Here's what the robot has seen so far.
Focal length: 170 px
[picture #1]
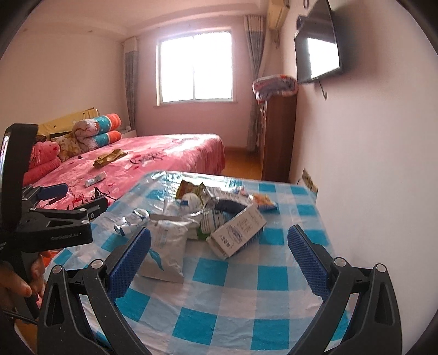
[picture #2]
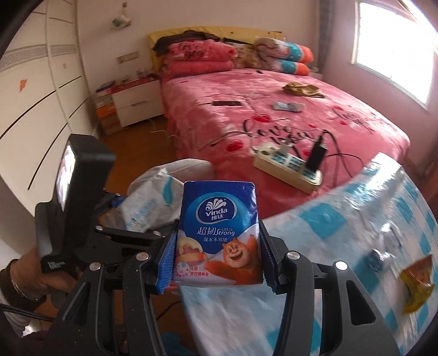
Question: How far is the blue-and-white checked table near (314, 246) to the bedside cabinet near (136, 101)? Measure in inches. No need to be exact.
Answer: 70in.

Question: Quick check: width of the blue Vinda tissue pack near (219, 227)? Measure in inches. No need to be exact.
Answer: 2in.

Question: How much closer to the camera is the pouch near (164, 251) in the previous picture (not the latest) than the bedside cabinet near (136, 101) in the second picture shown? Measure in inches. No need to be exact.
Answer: 44in.

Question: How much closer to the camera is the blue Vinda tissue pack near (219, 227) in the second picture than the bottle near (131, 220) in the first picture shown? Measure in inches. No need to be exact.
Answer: 10in.

